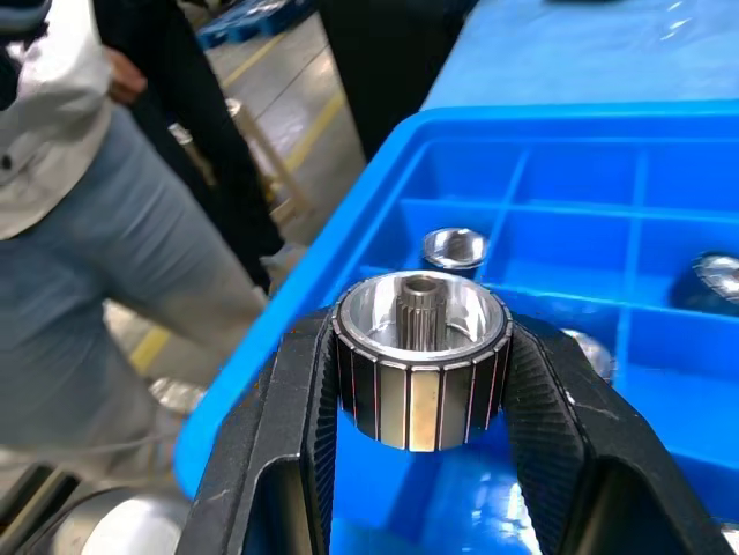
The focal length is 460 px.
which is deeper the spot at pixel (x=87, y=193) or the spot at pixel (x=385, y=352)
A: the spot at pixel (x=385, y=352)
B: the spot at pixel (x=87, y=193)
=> B
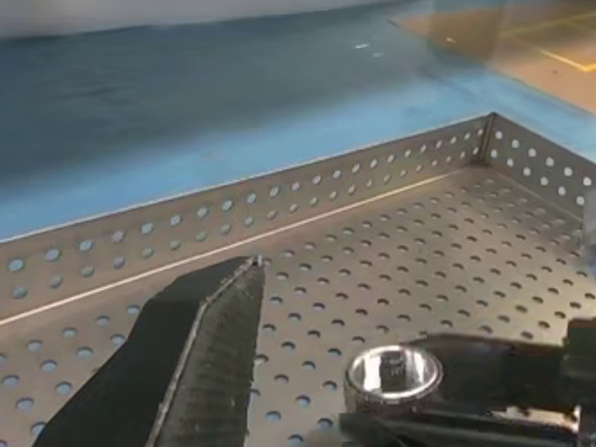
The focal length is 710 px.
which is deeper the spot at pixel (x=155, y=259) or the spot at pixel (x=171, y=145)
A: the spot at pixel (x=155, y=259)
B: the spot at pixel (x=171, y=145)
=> B
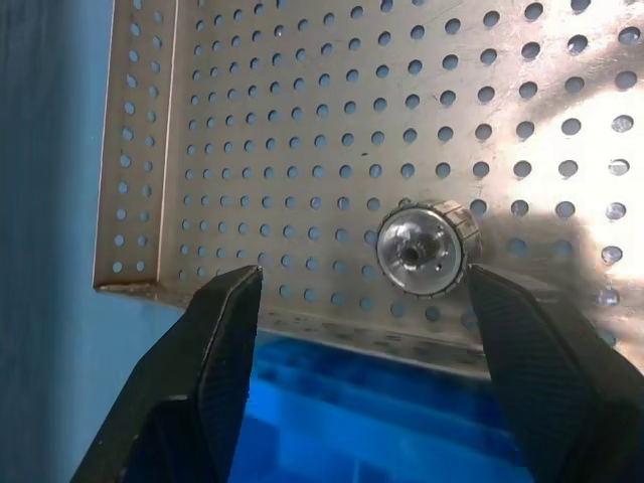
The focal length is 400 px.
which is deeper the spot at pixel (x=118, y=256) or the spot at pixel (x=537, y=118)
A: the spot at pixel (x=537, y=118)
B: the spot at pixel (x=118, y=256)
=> B
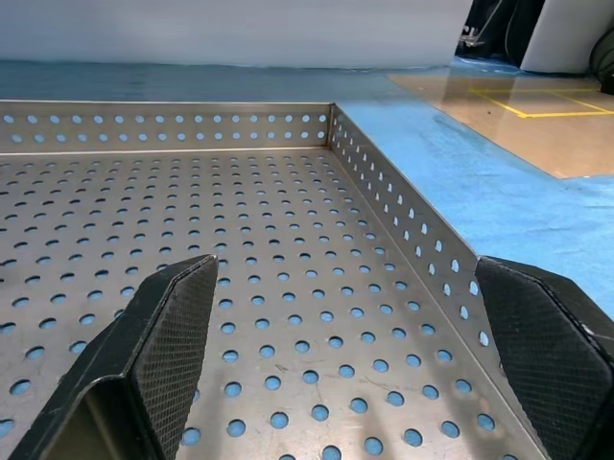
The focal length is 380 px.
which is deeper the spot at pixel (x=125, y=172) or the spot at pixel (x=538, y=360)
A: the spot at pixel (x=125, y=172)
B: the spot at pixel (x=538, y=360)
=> A
